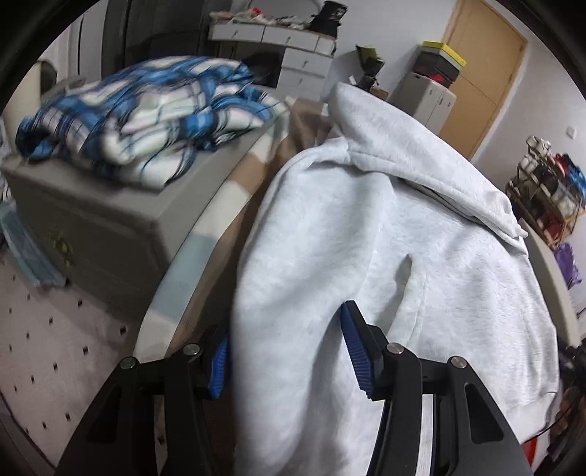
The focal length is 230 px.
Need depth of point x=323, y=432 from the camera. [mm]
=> 76
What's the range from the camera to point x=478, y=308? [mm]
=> 139
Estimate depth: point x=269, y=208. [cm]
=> 14.3
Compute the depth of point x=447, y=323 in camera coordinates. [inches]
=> 5.1
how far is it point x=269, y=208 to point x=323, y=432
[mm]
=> 131
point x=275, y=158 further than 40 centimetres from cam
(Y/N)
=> N
